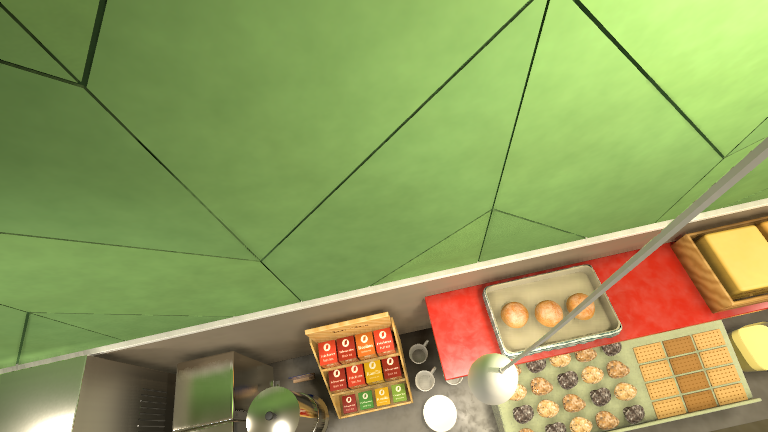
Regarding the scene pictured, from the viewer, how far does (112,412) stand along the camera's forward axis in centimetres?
123.7

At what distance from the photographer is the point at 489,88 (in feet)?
1.906

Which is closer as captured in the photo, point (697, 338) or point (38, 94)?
point (38, 94)

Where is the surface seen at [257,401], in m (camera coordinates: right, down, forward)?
(-0.446, 0.654, 1.356)

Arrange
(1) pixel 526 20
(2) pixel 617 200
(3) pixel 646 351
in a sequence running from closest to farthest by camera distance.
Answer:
(1) pixel 526 20
(2) pixel 617 200
(3) pixel 646 351

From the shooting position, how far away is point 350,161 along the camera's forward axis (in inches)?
26.22

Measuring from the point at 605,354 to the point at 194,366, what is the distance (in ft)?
5.158

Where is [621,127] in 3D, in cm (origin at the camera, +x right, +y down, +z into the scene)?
(45.3, -16.9, 73.3)

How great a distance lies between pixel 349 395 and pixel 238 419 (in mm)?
494

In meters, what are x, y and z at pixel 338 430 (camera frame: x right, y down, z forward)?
(-0.196, 0.924, 1.656)

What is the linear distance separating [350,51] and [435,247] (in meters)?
0.663

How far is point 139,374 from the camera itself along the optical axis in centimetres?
139.4

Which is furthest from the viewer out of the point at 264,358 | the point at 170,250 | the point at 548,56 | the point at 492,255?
the point at 264,358

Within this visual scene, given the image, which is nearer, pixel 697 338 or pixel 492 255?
pixel 492 255

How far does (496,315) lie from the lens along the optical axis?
4.345ft

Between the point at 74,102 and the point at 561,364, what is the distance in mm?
1627

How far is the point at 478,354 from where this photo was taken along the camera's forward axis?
1275 millimetres

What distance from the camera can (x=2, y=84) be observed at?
0.433 metres

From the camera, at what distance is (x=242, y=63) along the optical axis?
0.468 meters

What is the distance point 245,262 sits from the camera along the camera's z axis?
912 millimetres

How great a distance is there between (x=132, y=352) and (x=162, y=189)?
0.974 m

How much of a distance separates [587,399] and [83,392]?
1.715 metres

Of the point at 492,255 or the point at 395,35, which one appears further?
the point at 492,255
